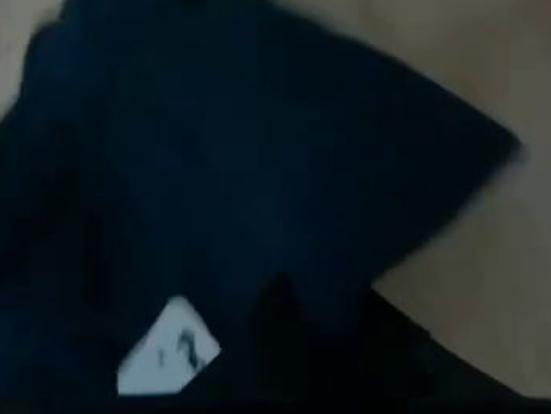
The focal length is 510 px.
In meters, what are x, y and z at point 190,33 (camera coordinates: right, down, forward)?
(-0.028, -0.057, 0.169)

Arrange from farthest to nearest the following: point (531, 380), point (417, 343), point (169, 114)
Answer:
point (169, 114), point (531, 380), point (417, 343)

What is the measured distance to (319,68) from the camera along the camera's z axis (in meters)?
0.15

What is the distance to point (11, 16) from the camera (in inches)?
8.24

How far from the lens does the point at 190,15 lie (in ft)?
0.56

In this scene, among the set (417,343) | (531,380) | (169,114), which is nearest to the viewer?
(417,343)

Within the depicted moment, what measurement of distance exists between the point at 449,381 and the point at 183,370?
111 millimetres

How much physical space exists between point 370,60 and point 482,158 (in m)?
0.04

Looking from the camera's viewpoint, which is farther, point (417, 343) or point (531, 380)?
point (531, 380)

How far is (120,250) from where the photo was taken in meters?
0.17

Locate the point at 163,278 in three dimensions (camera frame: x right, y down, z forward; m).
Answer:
(-0.036, 0.023, 0.165)

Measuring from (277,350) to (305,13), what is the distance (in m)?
0.12

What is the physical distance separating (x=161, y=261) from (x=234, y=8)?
0.09 meters

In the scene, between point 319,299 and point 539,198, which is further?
point 539,198

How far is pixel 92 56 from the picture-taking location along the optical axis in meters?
0.19

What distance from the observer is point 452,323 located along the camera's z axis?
0.14 meters

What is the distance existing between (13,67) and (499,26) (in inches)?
7.12

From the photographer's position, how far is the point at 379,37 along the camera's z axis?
0.15 m

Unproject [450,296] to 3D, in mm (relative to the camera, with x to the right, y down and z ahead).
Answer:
(48, 25, 140)

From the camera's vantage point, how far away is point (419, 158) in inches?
5.50

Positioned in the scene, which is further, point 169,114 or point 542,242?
point 169,114

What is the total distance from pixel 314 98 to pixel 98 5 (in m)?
0.10

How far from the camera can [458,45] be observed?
144 millimetres
